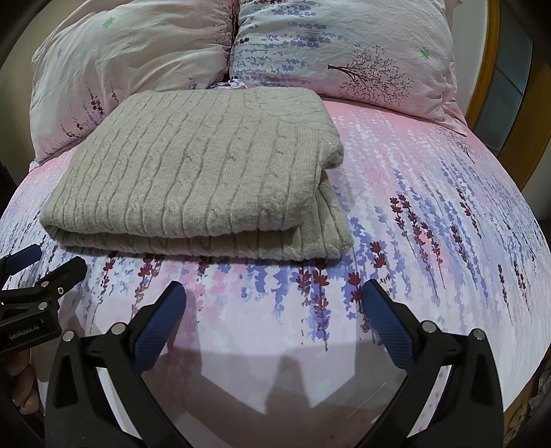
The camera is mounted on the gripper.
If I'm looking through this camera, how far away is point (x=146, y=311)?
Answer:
Approximately 7.0 centimetres.
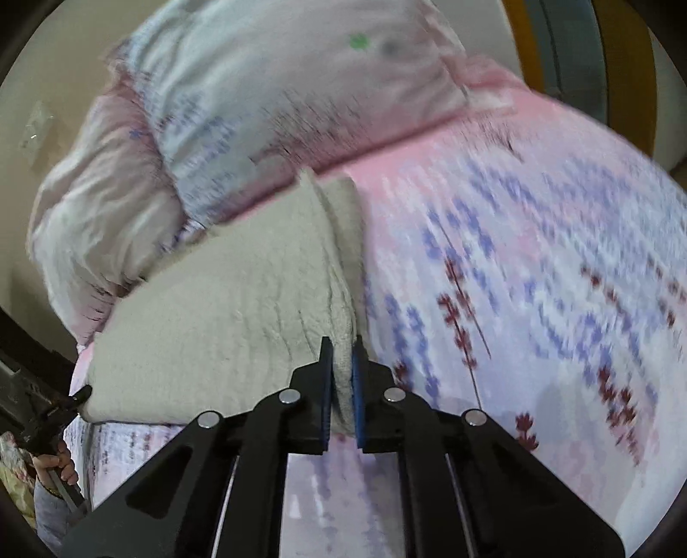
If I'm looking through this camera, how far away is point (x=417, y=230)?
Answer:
Approximately 17.4 centimetres.
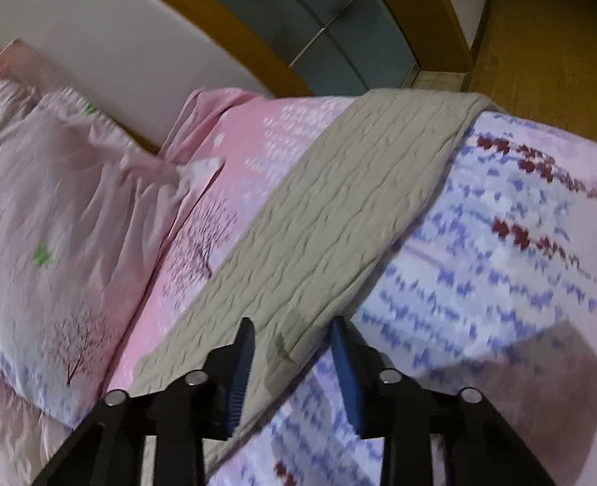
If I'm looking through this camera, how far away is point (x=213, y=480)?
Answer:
Approximately 11.9 centimetres.
